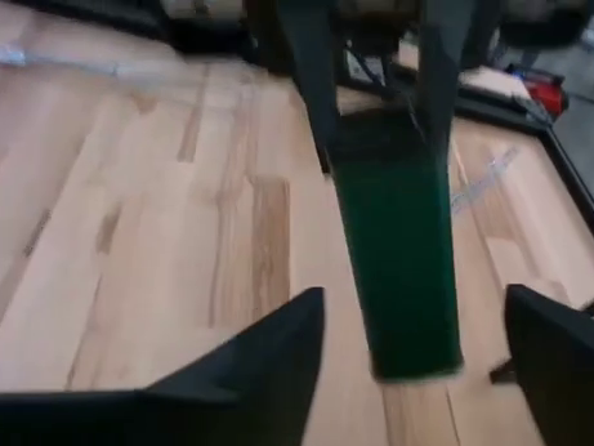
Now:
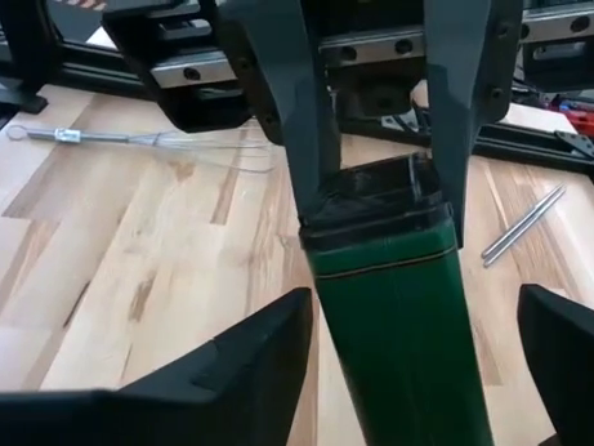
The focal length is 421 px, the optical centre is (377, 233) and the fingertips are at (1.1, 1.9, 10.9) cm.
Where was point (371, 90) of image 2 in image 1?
[365, 38]
